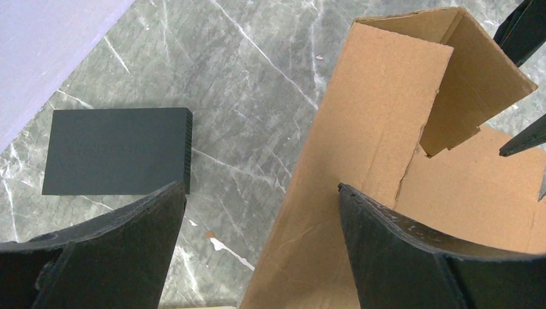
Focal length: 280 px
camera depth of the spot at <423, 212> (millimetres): 317
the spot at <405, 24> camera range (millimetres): 170
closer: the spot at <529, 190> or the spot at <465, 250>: spot at <465, 250>
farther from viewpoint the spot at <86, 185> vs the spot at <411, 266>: spot at <86, 185>
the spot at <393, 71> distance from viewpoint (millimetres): 161
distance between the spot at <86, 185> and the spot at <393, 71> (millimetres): 324
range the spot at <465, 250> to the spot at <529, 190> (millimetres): 364
